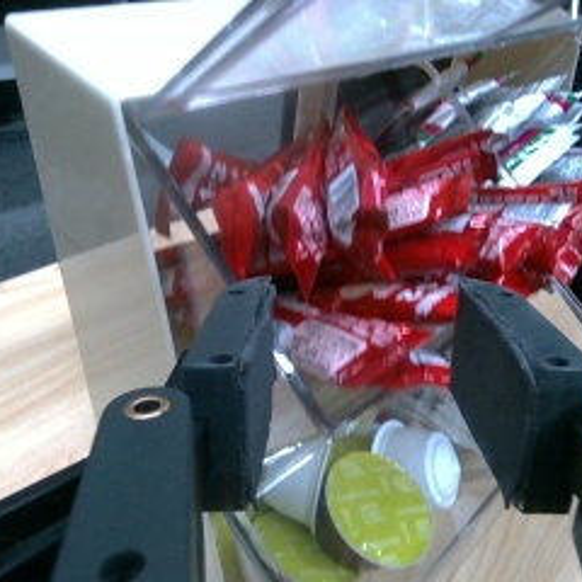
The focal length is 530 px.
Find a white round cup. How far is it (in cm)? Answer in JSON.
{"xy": [418, 447], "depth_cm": 26.4}
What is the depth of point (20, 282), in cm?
41.6
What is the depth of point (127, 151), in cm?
12.6
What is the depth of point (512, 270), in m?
0.16
